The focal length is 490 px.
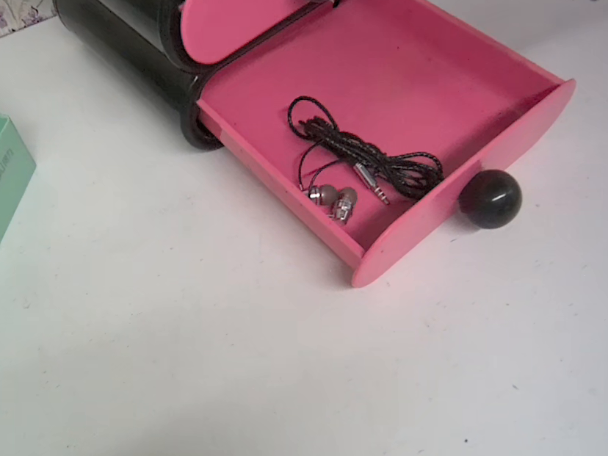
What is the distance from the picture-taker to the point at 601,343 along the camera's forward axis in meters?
0.28

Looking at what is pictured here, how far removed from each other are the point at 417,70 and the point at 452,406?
224 millimetres

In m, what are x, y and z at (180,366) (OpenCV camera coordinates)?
(-0.069, 0.071, 0.260)

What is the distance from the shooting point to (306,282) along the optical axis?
0.29 metres

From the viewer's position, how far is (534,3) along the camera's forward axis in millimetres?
445

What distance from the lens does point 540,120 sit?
32.5cm

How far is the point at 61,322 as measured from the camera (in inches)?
10.68

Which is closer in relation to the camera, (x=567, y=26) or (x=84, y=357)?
(x=84, y=357)

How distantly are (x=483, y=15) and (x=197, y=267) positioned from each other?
0.30 meters

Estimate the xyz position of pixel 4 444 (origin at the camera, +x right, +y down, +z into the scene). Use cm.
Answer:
(-15.8, 10.7, 23.0)

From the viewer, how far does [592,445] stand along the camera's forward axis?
0.25m

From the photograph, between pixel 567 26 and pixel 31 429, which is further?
pixel 567 26

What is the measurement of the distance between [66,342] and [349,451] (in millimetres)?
166

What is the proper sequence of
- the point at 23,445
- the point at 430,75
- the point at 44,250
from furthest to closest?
the point at 430,75 > the point at 44,250 > the point at 23,445

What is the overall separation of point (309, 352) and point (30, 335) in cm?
16.3

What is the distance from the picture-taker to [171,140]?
35.9cm

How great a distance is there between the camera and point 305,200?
27.8cm

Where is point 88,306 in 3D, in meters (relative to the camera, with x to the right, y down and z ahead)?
(-0.131, 0.044, 0.278)

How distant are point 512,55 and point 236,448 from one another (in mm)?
276

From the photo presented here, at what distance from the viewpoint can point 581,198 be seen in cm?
33.1

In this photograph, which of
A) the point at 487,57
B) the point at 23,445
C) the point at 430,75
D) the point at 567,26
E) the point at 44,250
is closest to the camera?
the point at 23,445

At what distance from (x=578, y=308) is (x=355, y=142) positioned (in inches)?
5.81

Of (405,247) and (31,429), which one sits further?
(405,247)
